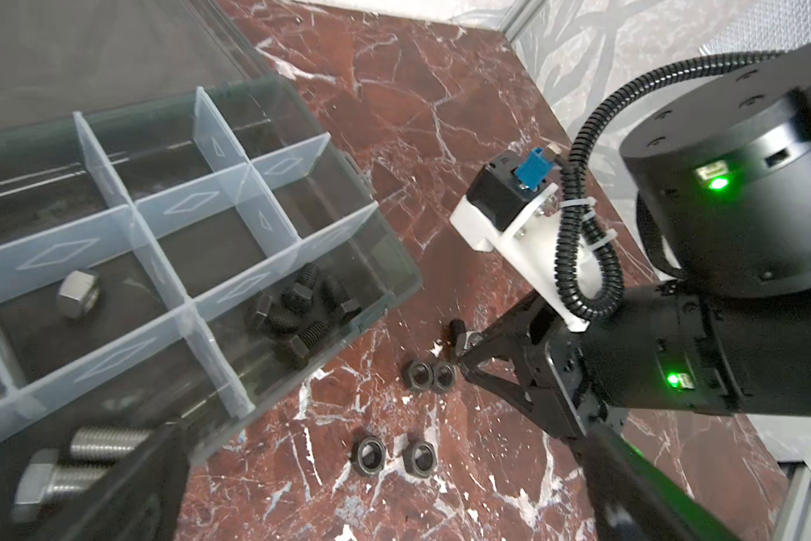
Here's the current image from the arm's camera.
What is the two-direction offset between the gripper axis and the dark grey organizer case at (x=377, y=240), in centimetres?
left: 0.6, down: 6.5
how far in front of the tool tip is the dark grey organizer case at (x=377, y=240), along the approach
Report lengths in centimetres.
21.7
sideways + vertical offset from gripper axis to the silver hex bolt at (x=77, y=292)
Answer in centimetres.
left: 16.7, down: 3.8
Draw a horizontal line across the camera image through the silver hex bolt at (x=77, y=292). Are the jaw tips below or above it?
below
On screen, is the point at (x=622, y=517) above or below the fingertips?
below
